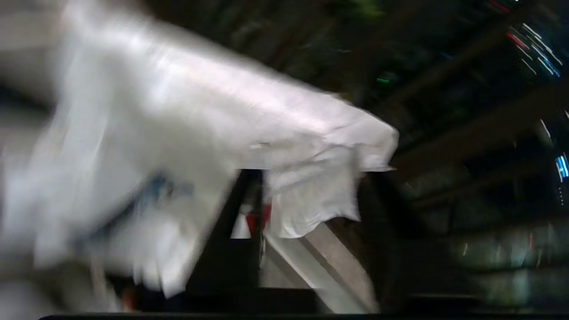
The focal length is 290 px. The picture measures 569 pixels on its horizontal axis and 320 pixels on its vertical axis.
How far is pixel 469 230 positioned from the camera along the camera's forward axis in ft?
2.256

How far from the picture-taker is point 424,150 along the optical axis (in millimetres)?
632

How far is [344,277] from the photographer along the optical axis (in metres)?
0.868

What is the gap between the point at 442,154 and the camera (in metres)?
0.624

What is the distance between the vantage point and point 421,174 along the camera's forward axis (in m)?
0.679

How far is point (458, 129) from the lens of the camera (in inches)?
22.73

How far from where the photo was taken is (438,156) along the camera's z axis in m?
0.629
